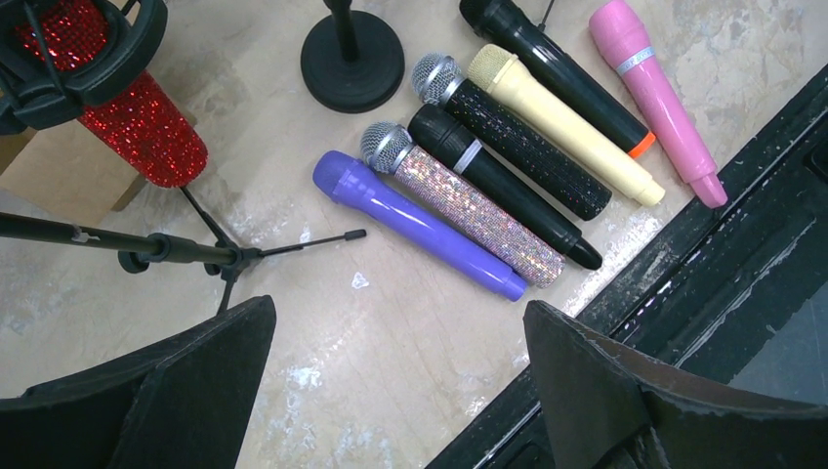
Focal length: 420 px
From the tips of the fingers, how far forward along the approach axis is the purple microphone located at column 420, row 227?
In the gripper's forward direction, the gap from the tips to the purple microphone located at column 420, row 227 measures 0.195 meters.

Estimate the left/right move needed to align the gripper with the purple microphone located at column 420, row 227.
In the left-right direction, the purple microphone located at column 420, row 227 is displaced from the claw by 0.008 meters to the right.

